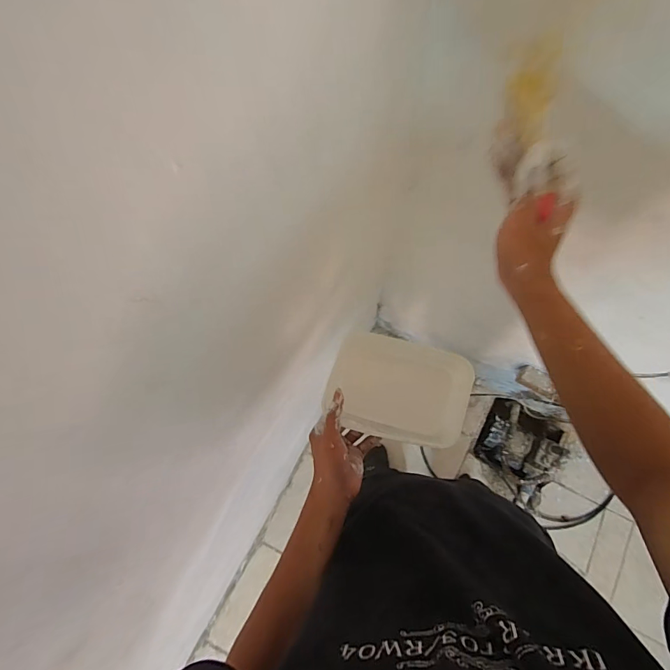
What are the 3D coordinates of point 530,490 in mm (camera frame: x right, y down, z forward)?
(616, 488, 1185)

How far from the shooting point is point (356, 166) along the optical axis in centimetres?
47.4

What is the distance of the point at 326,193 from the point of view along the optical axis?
473 mm

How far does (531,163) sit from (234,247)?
0.281m

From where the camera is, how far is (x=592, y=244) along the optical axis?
19.70 inches

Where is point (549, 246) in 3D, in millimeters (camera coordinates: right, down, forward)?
(177, -73, 308)

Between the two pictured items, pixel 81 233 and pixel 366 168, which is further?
pixel 366 168

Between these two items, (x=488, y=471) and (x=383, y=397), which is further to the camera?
(x=488, y=471)

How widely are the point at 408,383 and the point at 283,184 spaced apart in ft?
0.951

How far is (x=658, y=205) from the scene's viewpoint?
423 mm

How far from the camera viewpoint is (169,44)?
1.035ft

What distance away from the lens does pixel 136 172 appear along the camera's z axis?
0.314 metres

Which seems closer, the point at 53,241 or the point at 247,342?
the point at 53,241

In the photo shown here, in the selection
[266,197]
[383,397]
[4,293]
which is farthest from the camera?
[383,397]

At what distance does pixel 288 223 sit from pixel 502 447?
1.101 m

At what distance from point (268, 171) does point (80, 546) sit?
1.163ft

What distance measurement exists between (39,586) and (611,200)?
0.643 metres

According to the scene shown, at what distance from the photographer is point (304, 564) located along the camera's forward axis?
431 millimetres

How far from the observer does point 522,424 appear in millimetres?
1228

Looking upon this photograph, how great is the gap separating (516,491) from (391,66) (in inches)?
47.88

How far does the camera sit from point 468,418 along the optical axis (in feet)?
4.172

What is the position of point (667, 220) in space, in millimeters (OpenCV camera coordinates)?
(395, -136, 428)

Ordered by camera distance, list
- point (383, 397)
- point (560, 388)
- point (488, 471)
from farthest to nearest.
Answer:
point (488, 471)
point (383, 397)
point (560, 388)
